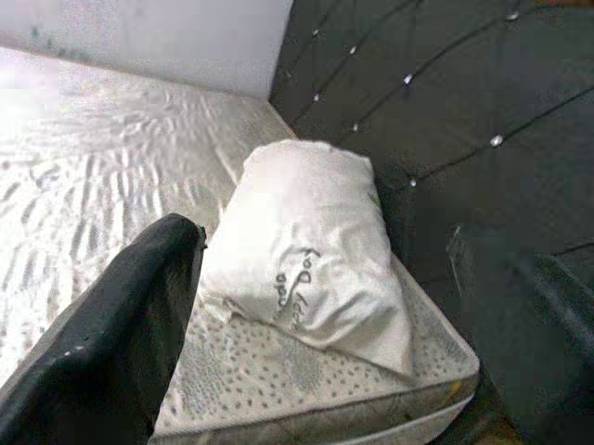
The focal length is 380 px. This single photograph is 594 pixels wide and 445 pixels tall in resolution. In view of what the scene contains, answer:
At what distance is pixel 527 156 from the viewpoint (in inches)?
24.42

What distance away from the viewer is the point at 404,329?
0.57m

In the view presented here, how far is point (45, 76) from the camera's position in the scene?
1129 mm

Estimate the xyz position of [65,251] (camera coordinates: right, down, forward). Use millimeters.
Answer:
(-367, 50, 600)

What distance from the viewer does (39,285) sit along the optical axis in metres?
0.54

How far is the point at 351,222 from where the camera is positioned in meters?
0.66

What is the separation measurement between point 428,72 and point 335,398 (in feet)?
2.24

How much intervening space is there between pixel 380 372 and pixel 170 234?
0.58 meters

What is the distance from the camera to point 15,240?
1.932 feet

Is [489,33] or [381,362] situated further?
[489,33]

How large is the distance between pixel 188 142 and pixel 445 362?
836 millimetres

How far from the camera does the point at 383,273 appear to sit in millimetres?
592

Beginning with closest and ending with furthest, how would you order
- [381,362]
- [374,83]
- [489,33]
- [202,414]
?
1. [202,414]
2. [381,362]
3. [489,33]
4. [374,83]

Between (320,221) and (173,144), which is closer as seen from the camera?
(320,221)

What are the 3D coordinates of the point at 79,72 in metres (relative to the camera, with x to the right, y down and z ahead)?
(-0.708, -0.483, 1.231)

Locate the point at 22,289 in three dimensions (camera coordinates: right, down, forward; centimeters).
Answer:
(-37.8, 9.6, 52.2)

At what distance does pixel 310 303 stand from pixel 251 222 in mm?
169

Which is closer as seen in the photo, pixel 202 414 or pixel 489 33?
pixel 202 414

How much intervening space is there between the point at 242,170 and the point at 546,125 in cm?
68.9

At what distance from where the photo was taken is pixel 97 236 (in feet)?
2.13

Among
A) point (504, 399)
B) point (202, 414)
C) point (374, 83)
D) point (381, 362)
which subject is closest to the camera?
point (504, 399)

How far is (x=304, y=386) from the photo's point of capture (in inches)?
21.33

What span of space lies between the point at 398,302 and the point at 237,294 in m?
0.24
